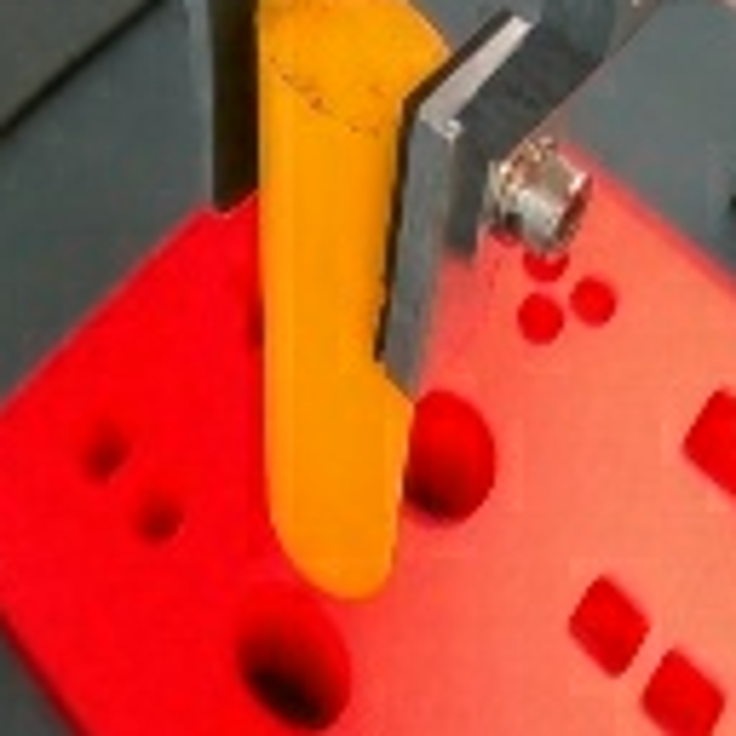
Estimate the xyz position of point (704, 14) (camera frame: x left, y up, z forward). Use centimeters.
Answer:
(-16.3, 12.9, 46.3)

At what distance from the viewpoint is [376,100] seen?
0.126 metres

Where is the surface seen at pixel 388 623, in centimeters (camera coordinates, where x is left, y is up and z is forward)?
(-0.5, -5.5, 25.7)

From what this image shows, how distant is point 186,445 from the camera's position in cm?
27.5

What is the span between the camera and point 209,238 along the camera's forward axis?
310 millimetres

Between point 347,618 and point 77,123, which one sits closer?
point 347,618

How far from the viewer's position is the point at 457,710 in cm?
24.8

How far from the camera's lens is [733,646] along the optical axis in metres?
0.266

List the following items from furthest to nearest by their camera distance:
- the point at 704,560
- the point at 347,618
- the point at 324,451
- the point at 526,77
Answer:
the point at 704,560 → the point at 347,618 → the point at 324,451 → the point at 526,77

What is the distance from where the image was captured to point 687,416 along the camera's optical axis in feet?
0.981

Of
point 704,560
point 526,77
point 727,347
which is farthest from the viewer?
point 727,347

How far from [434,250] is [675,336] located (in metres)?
0.215

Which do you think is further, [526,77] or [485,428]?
[485,428]

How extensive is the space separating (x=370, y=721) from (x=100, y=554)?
0.281ft

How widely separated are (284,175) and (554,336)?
195 millimetres

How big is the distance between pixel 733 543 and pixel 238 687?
15.2cm

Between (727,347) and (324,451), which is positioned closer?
(324,451)

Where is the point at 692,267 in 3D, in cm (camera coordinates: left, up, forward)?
(-11.2, 2.6, 32.6)

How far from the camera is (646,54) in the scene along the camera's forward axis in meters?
0.447

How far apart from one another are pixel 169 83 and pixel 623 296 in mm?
214

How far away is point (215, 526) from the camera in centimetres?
26.4

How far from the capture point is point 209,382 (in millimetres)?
286

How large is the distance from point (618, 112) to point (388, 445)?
0.981 feet
